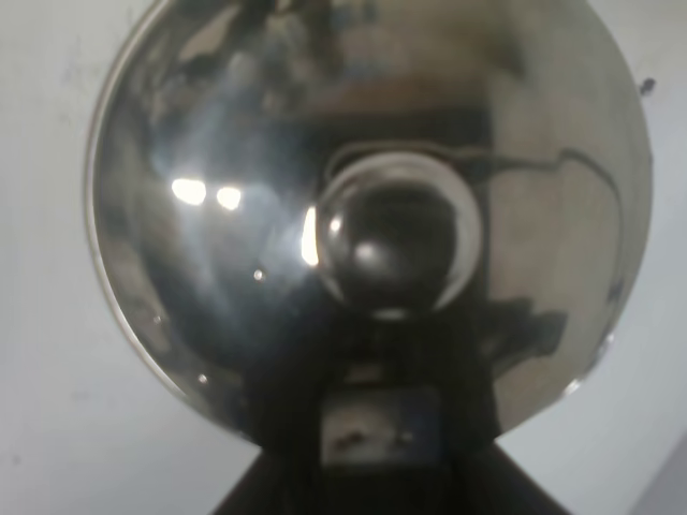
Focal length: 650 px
Question: Tell me whether the surface at (98, 70) is closer to the camera than the surface at (33, 412).
Answer: yes

Question: Say how far the surface at (29, 433) is from the surface at (33, 412). In millimetres, please. A rough figure will do. Spell it out.
Answer: fourteen millimetres

Question: Tell me how far into the scene the surface at (96, 317) sits, measured from the camera. In millimetres, please. A rough figure will do. Spell it out.
Answer: two hundred sixty-two millimetres

Question: Depth estimate for the surface at (45, 75), please. In millimetres, please. A rough figure will do. Spell it out.
Answer: one hundred ninety-nine millimetres

Question: Measure the surface at (172, 455) to the surface at (83, 127), straight line. In millimetres, please. A rough figure will do. Spell it out.
Answer: one hundred eighty-eight millimetres

